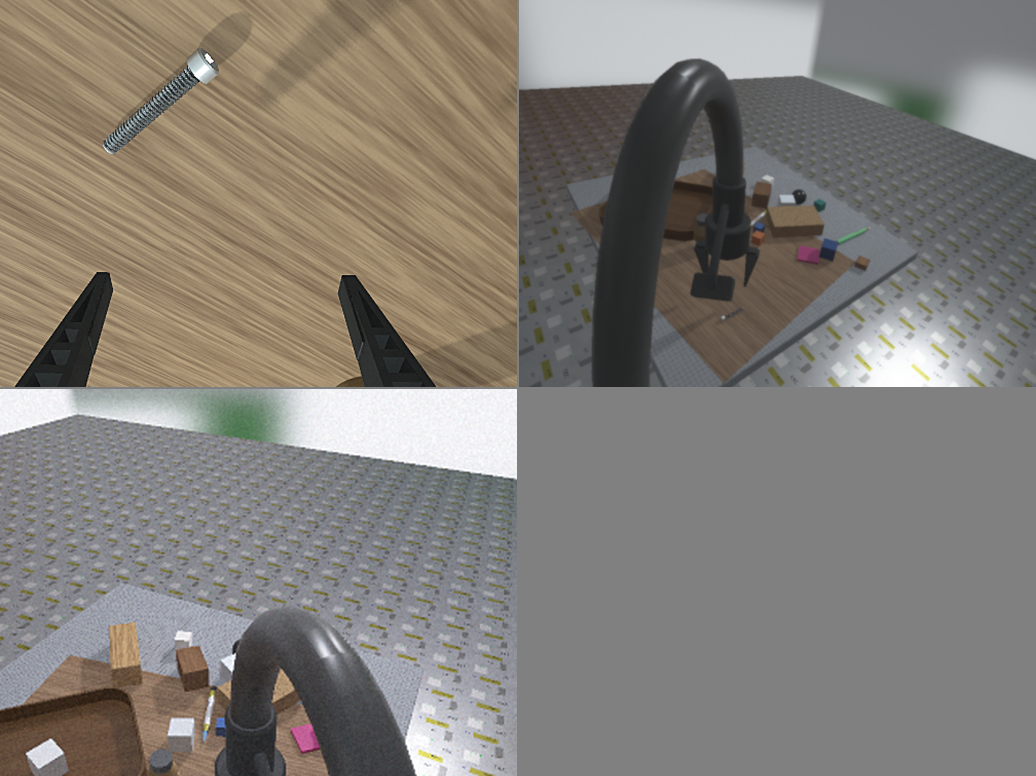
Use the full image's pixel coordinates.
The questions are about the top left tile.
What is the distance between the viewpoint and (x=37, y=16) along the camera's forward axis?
0.115 meters

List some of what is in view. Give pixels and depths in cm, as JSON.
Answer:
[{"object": "bolt", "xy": [164, 99], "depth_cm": 12.5}]

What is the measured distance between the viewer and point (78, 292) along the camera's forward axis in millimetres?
182

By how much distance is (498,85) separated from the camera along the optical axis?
0.138 meters

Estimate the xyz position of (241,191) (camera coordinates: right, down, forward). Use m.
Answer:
(-0.007, -0.001, 0.155)

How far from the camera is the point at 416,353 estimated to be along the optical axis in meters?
0.216

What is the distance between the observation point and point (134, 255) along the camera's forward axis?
0.170 metres

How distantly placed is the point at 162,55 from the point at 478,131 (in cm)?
10.3

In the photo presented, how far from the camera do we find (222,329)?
0.201 m

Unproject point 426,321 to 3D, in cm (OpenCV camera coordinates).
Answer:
(7.5, 5.8, 20.2)

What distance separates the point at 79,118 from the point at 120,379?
0.157 meters

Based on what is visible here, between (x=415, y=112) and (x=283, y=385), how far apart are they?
161mm

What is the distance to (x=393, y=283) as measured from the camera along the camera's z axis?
0.611ft

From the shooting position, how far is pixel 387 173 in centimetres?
15.4
